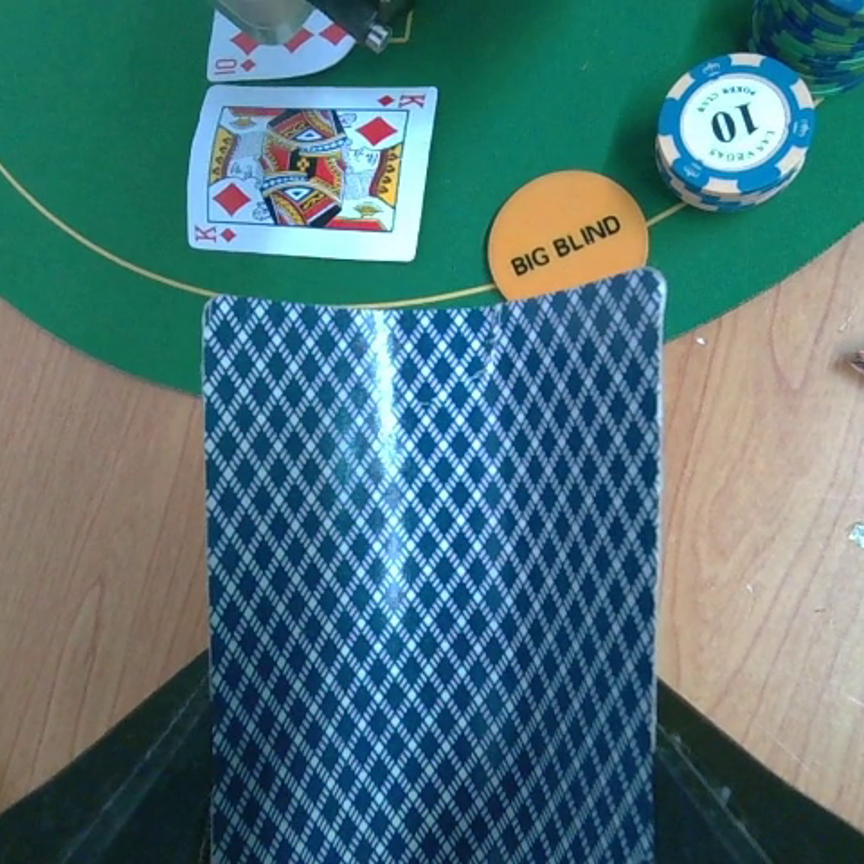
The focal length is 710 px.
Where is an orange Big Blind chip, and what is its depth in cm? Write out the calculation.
Position in the image: (566, 234)
Edges: (487, 249), (641, 211)
Size in the image = sqrt((641 - 487)^2 + (249 - 211)^2) = 159 px
True size: about 4.8 cm
Depth = focal length * true size / size in the image = 710 * 4.8 / 159 = 21.4 cm
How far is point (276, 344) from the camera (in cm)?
7.8
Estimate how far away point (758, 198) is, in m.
0.195
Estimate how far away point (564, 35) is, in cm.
22.8
